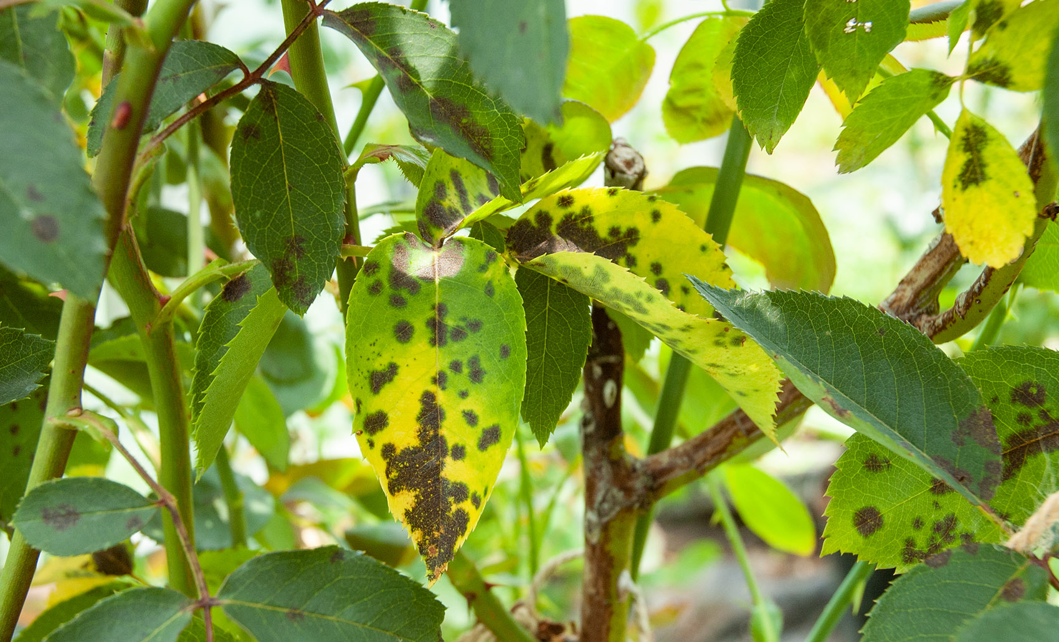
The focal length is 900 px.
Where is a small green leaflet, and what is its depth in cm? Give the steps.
Location: (435, 381)
Opposite edges: (432, 247), (438, 574)
Apparent span = sqrt((438 - 432)^2 + (574 - 247)^2) = 327 px
Physical span ≈ 4.6 cm
Depth = focal length * physical span / apparent span = 900 * 4.6 / 327 = 12.7 cm
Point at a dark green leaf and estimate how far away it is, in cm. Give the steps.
Location: (876, 381)
Opposite edges: (691, 278), (998, 463)
Apparent span = sqrt((998 - 691)^2 + (463 - 278)^2) = 358 px
Physical span ≈ 5.0 cm
Depth = focal length * physical span / apparent span = 900 * 5.0 / 358 = 12.6 cm
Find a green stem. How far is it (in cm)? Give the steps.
Location: (676, 361)
Opposite edges: (635, 578), (739, 119)
Apparent span = sqrt((739 - 635)^2 + (578 - 119)^2) = 471 px
Physical span ≈ 9.7 cm
Depth = focal length * physical span / apparent span = 900 * 9.7 / 471 = 18.5 cm
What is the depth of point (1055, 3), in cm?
12.1
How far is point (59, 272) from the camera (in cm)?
9.0
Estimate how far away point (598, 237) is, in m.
0.15
